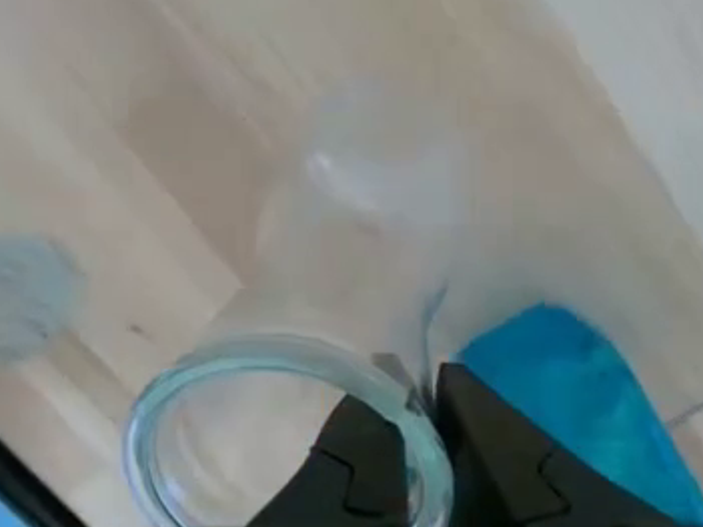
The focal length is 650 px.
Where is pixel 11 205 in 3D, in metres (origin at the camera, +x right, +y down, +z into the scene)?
(-0.170, -0.029, 0.324)

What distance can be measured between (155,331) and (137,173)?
3.27 inches

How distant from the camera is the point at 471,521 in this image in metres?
0.08

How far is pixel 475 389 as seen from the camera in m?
0.09

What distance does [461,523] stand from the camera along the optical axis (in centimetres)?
8.1

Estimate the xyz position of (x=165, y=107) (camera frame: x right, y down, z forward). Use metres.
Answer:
(-0.084, -0.071, 0.297)

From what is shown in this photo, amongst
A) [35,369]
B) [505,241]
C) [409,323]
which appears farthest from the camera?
[35,369]

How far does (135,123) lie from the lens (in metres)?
0.30

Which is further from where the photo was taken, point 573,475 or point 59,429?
point 59,429

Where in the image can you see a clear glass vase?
(311, 337)

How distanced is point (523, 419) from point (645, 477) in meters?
0.11

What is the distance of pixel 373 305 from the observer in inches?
11.43

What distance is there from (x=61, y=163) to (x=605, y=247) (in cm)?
25.0

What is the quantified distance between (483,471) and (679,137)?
0.21m

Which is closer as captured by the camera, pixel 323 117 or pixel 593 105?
pixel 593 105

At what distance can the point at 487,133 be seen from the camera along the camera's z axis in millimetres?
252

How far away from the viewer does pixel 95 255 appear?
0.33 metres

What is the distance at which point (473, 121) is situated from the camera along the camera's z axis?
0.827 feet
